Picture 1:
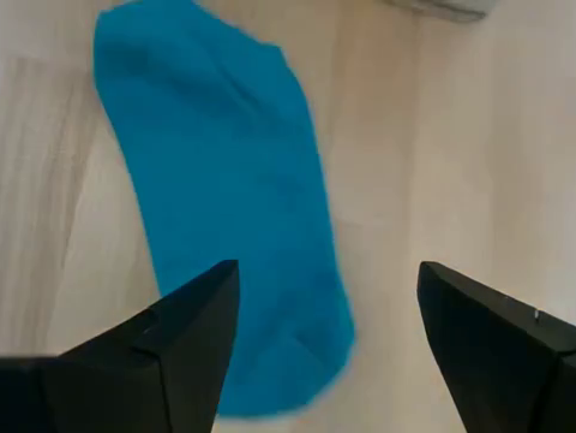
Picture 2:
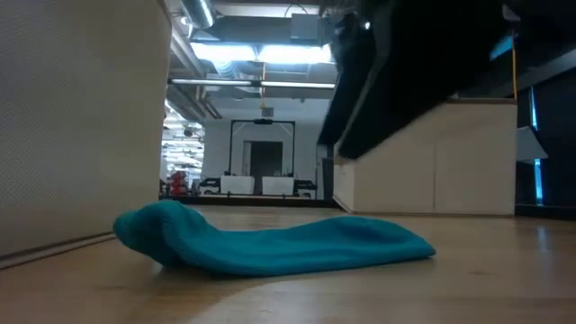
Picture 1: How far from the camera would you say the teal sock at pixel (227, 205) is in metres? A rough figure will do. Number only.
0.16
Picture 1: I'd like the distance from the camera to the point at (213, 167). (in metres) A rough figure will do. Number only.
0.16
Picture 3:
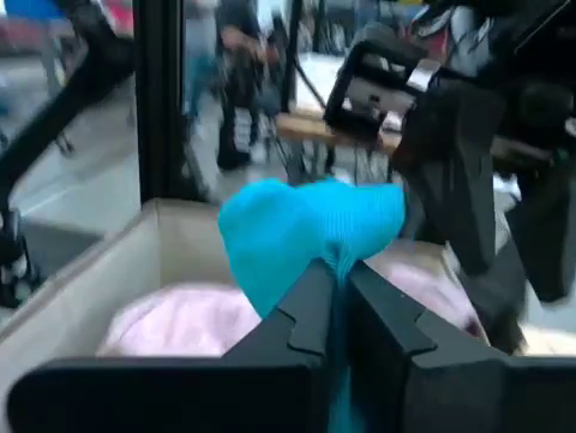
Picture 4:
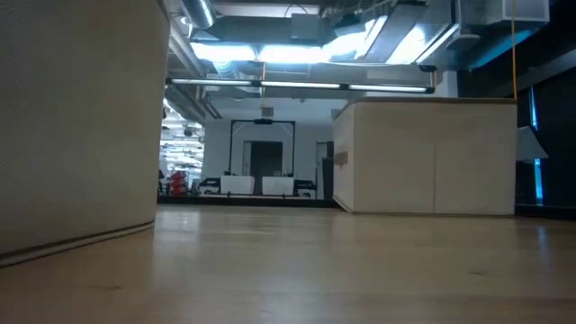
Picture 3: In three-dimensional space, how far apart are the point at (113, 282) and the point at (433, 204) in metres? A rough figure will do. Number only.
0.26
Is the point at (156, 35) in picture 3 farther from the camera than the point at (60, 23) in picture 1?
Yep.
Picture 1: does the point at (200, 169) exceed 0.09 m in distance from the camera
Yep.
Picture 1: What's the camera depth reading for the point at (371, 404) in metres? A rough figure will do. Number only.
0.17
